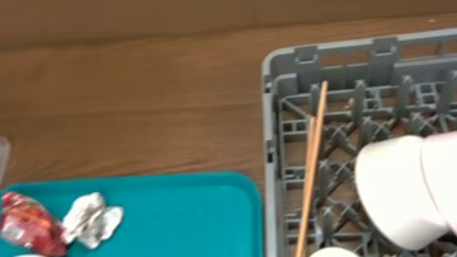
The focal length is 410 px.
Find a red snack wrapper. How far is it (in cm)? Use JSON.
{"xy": [29, 228], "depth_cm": 56.8}
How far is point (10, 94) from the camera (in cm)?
75.3
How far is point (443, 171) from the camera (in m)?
0.380
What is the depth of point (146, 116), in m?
0.654
